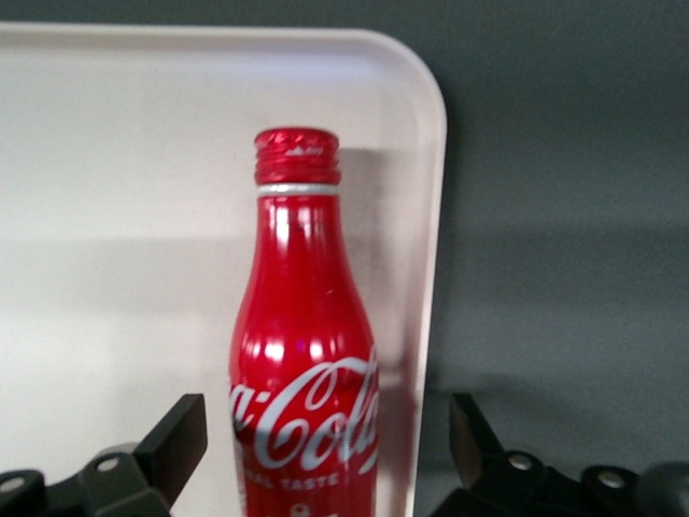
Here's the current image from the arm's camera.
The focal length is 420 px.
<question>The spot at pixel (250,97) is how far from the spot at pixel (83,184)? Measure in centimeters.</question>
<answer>8.7 cm.</answer>
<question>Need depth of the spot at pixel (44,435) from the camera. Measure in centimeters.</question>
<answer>20.1 cm.</answer>
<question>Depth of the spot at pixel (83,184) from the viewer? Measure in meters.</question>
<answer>0.187 m.</answer>
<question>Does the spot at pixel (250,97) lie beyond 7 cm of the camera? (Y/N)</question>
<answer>Y.</answer>
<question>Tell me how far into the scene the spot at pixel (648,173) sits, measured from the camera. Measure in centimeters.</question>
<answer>16.5 cm.</answer>
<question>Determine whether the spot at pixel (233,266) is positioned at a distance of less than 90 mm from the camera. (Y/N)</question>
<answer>N.</answer>
